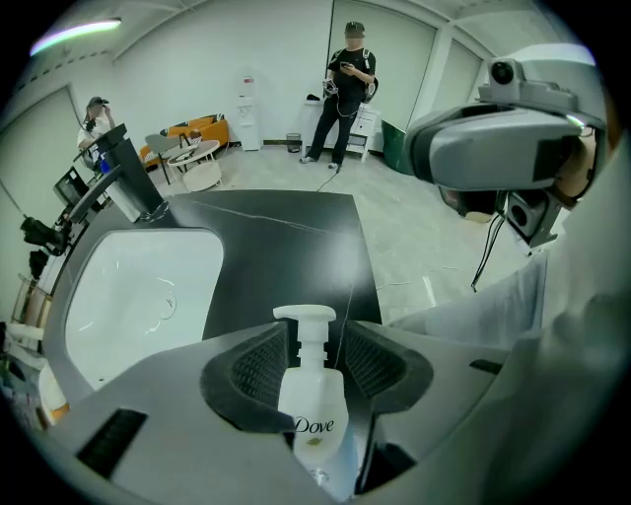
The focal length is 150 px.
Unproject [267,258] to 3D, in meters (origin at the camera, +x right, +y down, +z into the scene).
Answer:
(-0.059, 0.009, 0.179)

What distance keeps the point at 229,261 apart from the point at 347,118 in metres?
2.103

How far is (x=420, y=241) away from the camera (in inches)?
51.90

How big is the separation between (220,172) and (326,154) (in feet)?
5.469

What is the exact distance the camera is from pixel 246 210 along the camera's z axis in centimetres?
22.5

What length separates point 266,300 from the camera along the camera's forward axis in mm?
150

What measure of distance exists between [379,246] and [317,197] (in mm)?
1128

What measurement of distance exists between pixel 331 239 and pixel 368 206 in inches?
59.40

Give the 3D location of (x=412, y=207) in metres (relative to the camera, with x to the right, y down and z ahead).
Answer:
(1.197, -0.546, 1.613)

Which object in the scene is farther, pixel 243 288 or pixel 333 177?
pixel 333 177

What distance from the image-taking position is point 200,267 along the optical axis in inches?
6.94

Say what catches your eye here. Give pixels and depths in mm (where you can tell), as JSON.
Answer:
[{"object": "bottle", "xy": [314, 399]}, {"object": "dark faucet", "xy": [133, 182]}, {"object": "white sink", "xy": [139, 287]}, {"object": "black counter", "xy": [287, 232], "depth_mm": 206}]

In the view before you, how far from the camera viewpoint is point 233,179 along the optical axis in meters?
1.688

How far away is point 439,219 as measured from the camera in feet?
5.107

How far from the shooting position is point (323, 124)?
159.3 centimetres

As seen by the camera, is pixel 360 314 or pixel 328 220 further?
pixel 328 220

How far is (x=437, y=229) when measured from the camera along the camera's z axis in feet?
4.741

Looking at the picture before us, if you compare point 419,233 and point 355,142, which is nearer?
point 419,233
